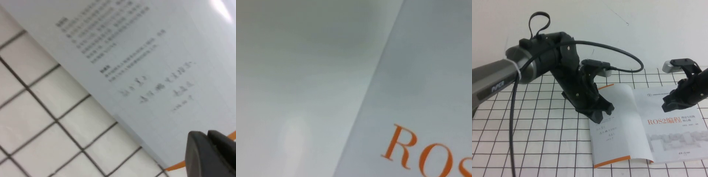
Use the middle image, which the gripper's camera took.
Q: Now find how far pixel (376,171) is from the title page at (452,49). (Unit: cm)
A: 7.0 centimeters
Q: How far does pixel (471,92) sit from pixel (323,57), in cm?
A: 8.0 centimeters
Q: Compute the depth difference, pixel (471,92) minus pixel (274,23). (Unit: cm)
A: -4.5 centimeters
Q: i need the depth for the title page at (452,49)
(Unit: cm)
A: 18.8 centimeters
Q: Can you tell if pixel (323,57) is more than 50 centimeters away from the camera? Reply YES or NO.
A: NO
